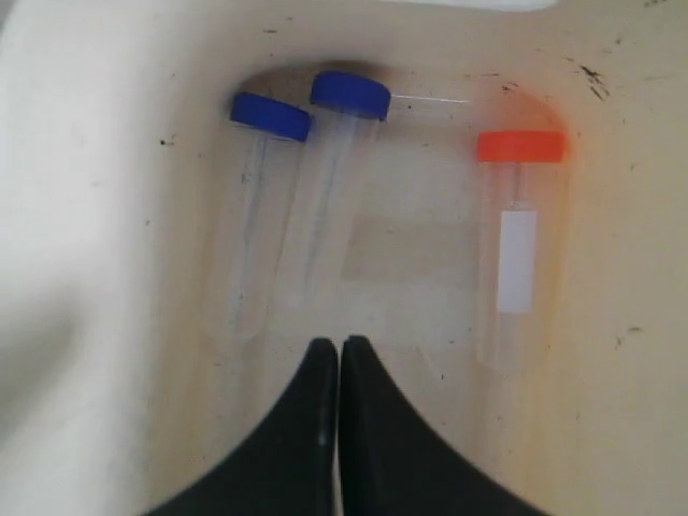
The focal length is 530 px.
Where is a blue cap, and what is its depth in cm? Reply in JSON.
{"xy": [342, 91], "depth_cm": 21.3}
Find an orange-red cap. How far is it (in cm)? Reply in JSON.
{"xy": [502, 145], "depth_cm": 21.9}
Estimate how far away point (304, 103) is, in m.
0.245
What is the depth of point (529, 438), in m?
0.250
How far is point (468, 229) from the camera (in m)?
0.245
